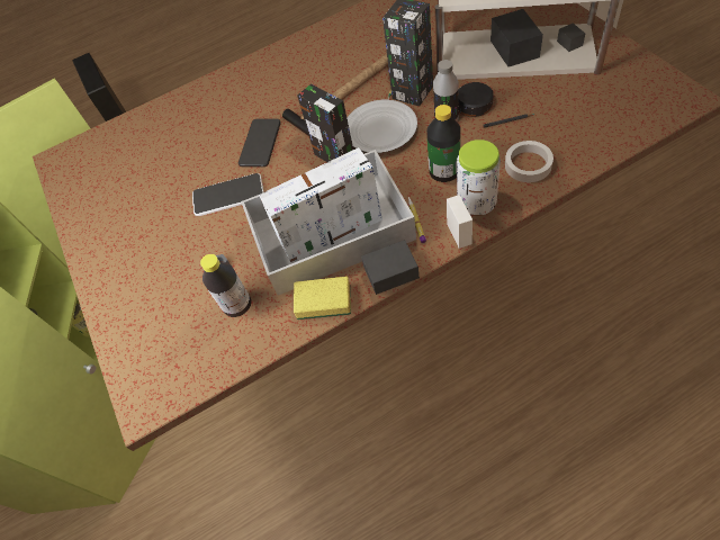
The plate seen at [381, 125] appears at a camera distance of 136 cm.
From the look of it, the box seen at [459, 221] is 108 cm from the camera.
The distance from the camera to the bottle seen at [446, 88] is 124 cm.
Looking at the spot at [705, 173] and the spot at [96, 389], the camera sits closer to the spot at [96, 389].
Of the spot at [576, 434] and the spot at [290, 258], the lower depth value goes to the spot at [290, 258].
The spot at [686, 332] sits 195 cm from the camera.
Seen from the camera, the spot at [396, 276] lies at a depth of 109 cm.
Seen from the camera, the spot at [503, 71] lies at a depth of 138 cm.
